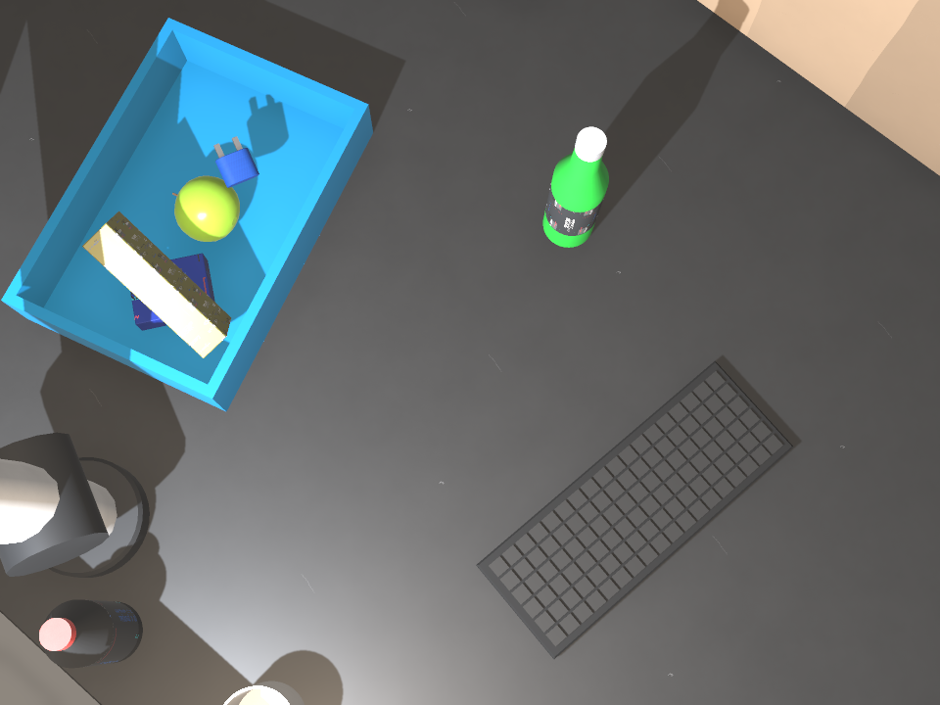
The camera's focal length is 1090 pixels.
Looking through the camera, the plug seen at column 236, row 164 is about 1.22 metres away.
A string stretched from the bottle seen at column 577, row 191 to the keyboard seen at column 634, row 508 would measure 0.35 metres.
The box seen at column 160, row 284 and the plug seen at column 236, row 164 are 0.18 metres apart.
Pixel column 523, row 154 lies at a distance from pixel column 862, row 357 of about 0.46 metres.
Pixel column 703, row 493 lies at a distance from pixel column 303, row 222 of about 0.54 metres.
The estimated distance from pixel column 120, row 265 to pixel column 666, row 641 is 0.70 metres.
